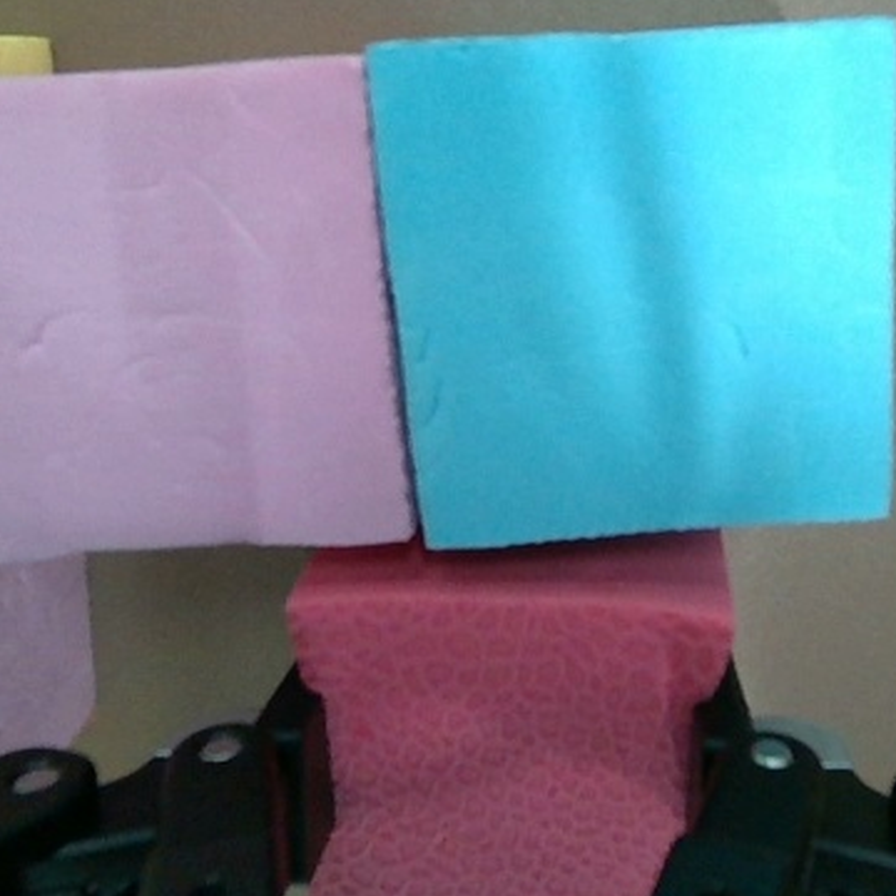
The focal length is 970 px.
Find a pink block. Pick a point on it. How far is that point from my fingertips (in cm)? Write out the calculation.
Where the fingertips would meet: at (522, 699), depth ~ 16.4 cm
Pink block: at (511, 695), depth ~ 12.8 cm
Forward = object depth - fingertip depth = 12.8 - 16.4 = -3.6 cm
Right of the fingertips ~ 0.1 cm
Down from the fingertips ~ -1.4 cm
Total distance = sqrt(forward**2 + right**2 + down**2) = sqrt((-3.6)**2 + 0.1**2 + (-1.4)**2) = 3.9 cm
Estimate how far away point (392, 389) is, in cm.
11.4
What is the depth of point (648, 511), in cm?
11.8
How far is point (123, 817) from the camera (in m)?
0.109
